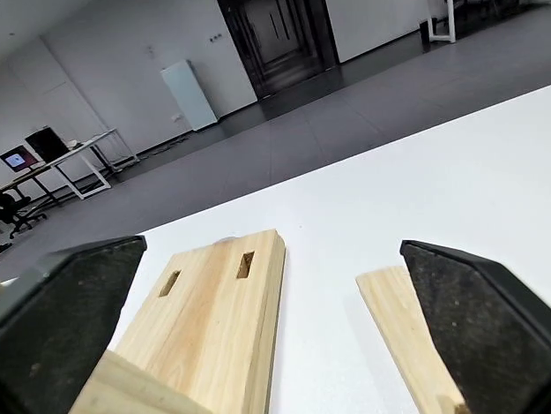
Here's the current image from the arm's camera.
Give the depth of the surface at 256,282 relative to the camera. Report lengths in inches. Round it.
9
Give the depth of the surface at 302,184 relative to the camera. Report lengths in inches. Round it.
16
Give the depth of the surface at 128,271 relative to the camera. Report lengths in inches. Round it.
3
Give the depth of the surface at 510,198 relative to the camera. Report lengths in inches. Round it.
9
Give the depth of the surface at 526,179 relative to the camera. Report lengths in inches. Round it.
9
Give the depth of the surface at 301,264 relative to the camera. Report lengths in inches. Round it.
10
